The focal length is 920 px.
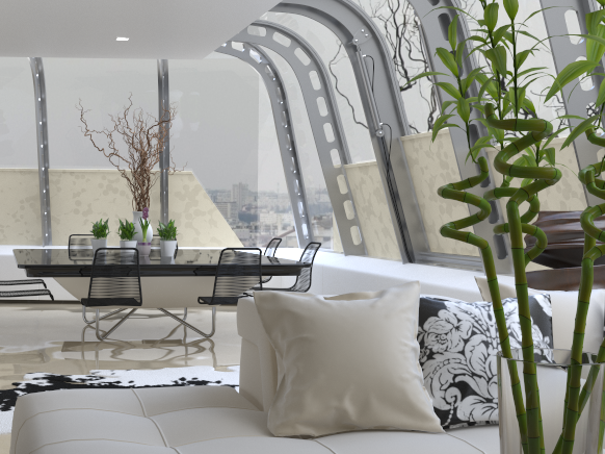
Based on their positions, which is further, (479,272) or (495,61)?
(479,272)

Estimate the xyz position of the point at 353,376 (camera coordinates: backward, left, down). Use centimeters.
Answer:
(-304, -17, 49)

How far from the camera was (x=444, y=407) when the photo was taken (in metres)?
3.15

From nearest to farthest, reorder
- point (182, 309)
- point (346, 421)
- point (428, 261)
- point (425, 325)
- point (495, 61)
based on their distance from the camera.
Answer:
point (495, 61)
point (346, 421)
point (425, 325)
point (428, 261)
point (182, 309)

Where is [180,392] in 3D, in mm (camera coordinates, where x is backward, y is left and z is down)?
(-3609, 482, 650)

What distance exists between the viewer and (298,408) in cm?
302

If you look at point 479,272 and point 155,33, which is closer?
point 479,272

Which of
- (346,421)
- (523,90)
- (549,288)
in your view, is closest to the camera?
(523,90)

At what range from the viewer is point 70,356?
7450mm

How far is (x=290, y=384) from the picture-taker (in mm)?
3084

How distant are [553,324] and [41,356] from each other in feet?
16.5

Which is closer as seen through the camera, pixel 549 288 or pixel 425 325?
pixel 425 325

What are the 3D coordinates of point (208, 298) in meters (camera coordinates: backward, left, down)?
(-7.83, 0.80, 0.61)

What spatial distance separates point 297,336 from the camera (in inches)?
124

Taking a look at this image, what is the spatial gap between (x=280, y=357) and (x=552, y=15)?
350 centimetres

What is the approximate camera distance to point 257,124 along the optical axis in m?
11.8

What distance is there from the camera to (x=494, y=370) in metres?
3.17

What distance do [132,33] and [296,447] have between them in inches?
264

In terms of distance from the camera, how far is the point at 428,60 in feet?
24.1

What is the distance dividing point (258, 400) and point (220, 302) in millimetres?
3920

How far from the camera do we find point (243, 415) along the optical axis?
320 centimetres

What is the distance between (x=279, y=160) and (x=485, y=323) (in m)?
8.81

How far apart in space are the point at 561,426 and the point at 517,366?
0.13 metres
